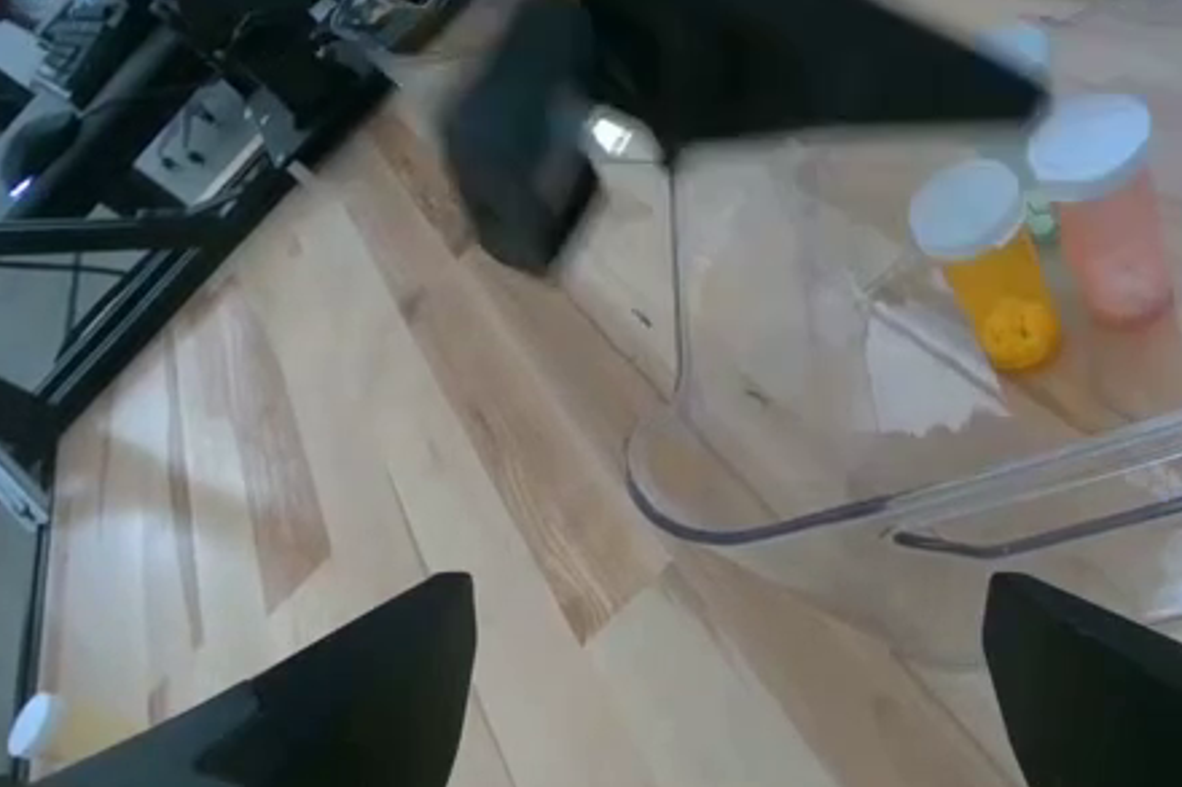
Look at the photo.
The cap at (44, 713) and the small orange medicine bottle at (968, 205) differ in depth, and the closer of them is the small orange medicine bottle.
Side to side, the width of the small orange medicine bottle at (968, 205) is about 2.3 cm.
